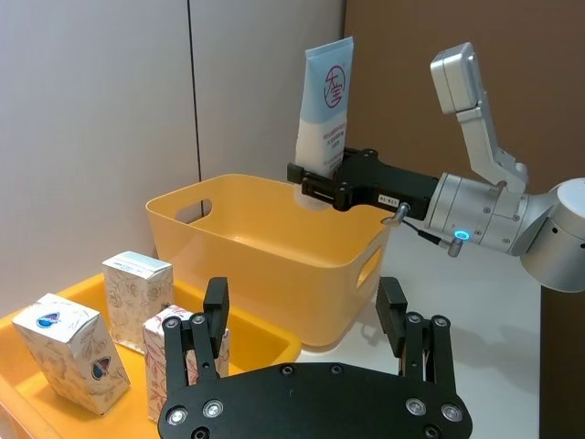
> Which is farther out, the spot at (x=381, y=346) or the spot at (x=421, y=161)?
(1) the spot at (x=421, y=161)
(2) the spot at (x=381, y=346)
1
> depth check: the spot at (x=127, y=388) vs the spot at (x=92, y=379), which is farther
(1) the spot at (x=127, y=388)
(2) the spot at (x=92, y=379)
1
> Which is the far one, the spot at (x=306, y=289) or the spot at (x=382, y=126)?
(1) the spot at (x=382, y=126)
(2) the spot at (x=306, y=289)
1
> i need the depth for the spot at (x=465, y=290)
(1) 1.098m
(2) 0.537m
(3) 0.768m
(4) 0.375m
2
